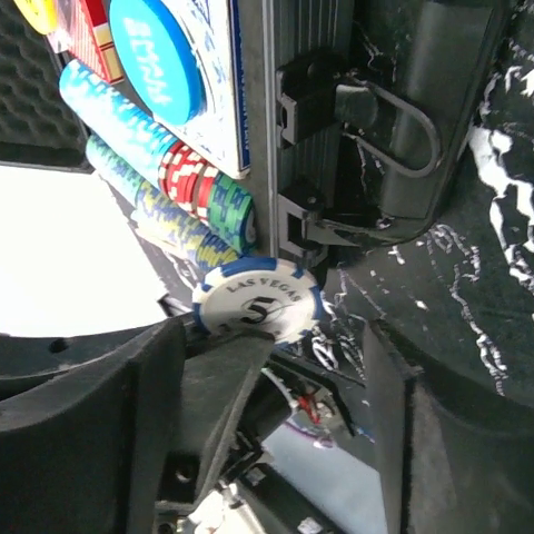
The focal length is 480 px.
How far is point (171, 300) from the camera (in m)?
0.726
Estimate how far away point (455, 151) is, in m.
0.177
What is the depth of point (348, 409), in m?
0.445
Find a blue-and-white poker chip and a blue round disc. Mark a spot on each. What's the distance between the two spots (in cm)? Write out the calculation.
Blue-and-white poker chip: at (256, 294), depth ≈ 14.3 cm
Blue round disc: at (150, 43), depth ≈ 17.2 cm
Gap in the image plane ≈ 9.7 cm
Depth gap = 17.2 − 14.3 = 2.9 cm
Straight-line distance = √(gap in the image plane² + depth gap²) = √(9.7² + 2.9²) = 10.1 cm
